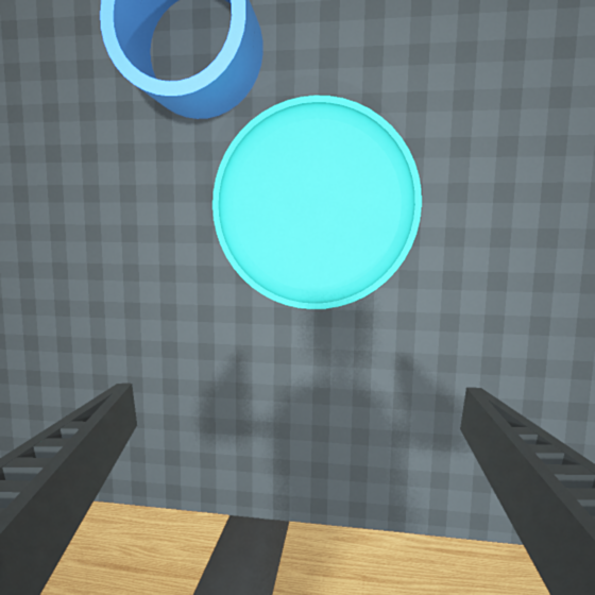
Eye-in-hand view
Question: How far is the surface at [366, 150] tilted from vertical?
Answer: 90°

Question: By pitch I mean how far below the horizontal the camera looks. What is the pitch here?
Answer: 79°

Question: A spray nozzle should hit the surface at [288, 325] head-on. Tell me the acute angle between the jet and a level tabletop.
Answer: 90°

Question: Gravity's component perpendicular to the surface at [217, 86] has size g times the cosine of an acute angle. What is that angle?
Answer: 90°

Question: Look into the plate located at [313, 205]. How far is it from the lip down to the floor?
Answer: 0.009 m

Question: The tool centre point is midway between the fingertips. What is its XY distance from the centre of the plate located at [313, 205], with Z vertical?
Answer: 0.077 m

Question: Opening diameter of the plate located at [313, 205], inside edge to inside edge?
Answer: 0.138 m

